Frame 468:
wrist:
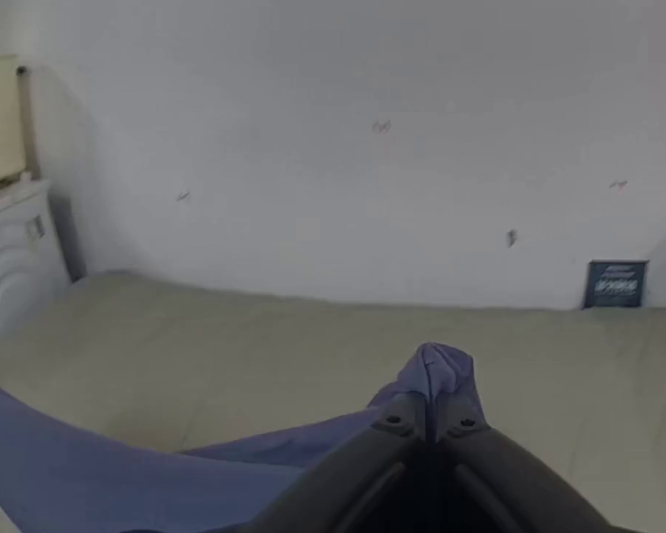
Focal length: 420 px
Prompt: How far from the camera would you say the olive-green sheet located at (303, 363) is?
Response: ~916 mm

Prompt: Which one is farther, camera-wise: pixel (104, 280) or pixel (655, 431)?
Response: pixel (104, 280)

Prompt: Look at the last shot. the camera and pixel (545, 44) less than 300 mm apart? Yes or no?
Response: no

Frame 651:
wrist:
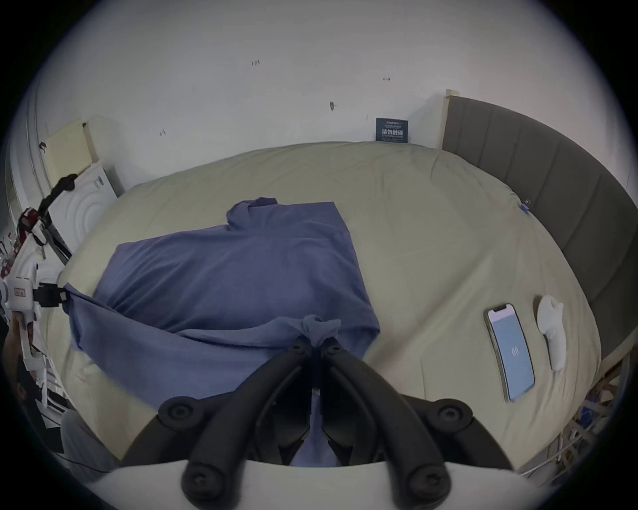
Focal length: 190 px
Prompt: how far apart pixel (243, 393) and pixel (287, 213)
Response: ~313 mm

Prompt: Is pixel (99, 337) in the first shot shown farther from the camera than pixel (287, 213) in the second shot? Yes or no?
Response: yes

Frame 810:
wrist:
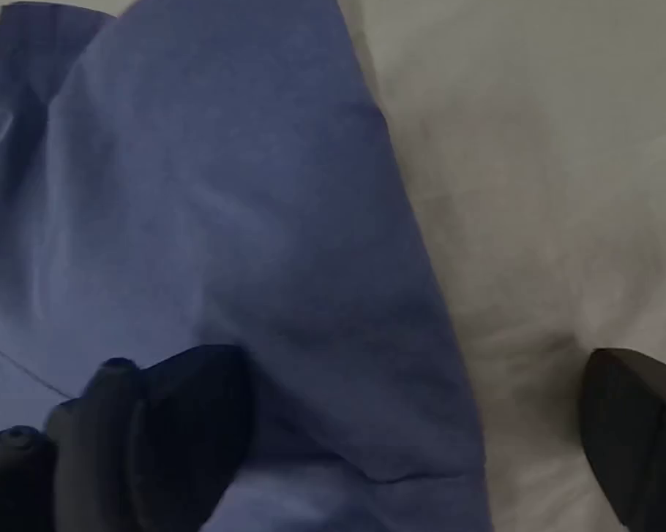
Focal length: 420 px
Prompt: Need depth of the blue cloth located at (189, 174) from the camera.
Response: ~124 mm

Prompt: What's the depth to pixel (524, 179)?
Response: ~104 mm

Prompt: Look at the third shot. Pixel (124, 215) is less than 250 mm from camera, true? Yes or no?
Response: yes

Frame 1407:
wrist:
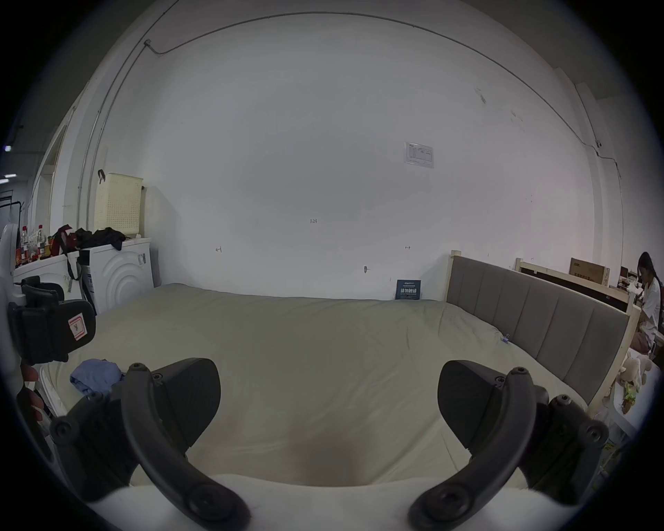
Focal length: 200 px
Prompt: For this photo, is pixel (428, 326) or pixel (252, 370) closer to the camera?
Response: pixel (252, 370)

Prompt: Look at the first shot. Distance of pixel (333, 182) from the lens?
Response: ~1086 mm

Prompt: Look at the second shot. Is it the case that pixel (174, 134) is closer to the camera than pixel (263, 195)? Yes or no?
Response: no

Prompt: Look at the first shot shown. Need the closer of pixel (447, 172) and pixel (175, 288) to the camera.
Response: pixel (447, 172)

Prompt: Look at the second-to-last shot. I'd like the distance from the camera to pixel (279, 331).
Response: ~110 mm

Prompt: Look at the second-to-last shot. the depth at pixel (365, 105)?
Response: ~114 mm

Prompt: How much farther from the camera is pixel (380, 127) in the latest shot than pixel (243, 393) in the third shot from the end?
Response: 1007 mm

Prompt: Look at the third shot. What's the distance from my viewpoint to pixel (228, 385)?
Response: ~106 mm

